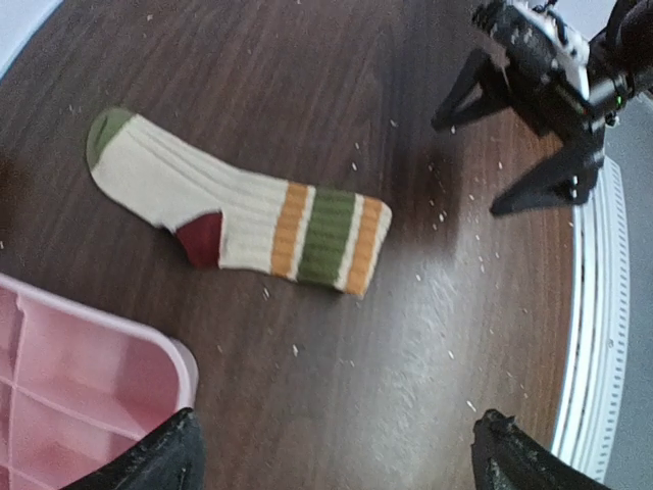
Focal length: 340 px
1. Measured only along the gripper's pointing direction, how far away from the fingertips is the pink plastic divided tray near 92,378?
about 3.2in
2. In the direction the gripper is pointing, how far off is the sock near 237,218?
about 7.1in
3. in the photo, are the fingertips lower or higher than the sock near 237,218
lower
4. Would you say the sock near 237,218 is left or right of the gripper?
left
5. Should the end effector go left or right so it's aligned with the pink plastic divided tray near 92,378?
left
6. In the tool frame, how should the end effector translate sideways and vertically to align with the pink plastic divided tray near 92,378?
left by 7.2in, down by 3.1in
